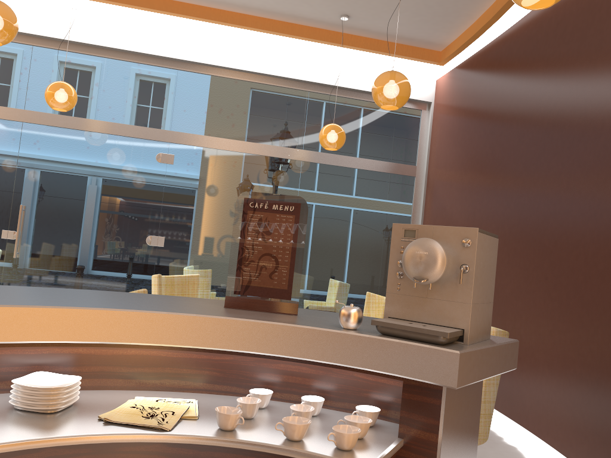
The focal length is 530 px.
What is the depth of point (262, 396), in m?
1.634
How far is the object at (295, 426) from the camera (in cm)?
140.6
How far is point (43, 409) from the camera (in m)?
1.457
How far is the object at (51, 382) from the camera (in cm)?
147.0
